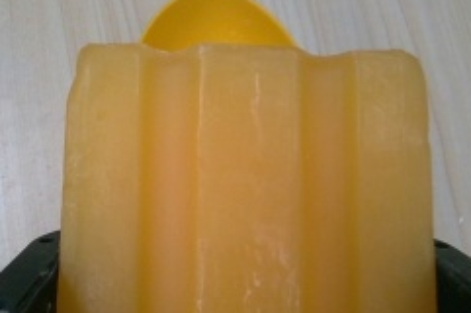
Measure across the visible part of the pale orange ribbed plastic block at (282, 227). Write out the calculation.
True size: about 6.7 cm
Endpoints: (61, 227), (430, 227)
Size in pixels = 430 - 61 = 369 px
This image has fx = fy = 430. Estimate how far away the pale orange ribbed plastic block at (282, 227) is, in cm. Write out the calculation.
Depth = focal length * true size / size in pixels = 430 * 6.7 / 369 = 7.8 cm
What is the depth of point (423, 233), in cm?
7.6
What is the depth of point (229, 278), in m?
0.072
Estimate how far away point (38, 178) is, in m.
0.207
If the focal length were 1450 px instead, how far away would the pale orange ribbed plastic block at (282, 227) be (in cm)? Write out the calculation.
Depth = focal length * true size / size in pixels = 1450 * 6.7 / 369 = 26.3 cm
